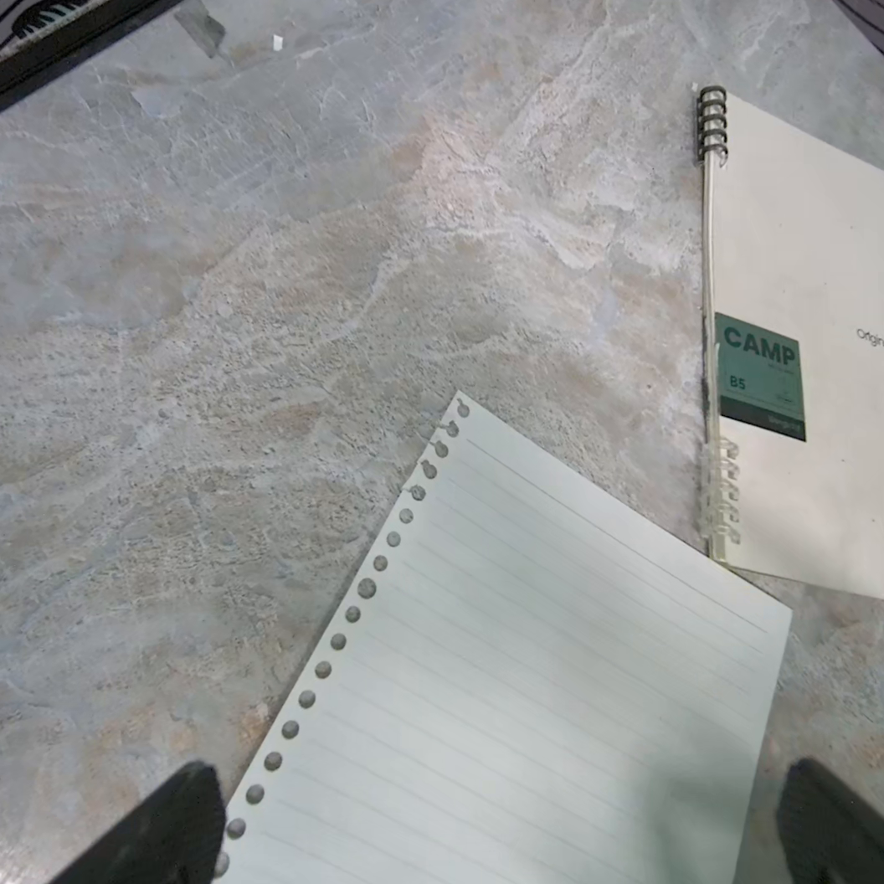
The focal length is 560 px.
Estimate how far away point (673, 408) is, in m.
0.268
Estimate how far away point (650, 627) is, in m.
0.234
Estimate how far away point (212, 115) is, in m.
0.227
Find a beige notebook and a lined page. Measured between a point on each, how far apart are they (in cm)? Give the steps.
Beige notebook: pixel (840, 491), depth ≈ 28.9 cm
Lined page: pixel (501, 795), depth ≈ 19.9 cm
Gap in the image plane ≈ 19.9 cm
Depth gap = 28.9 - 19.9 = 9.0 cm
Distance = √(gap in the image plane² + depth gap²) = √(19.9² + 9.0²) = 21.8 cm
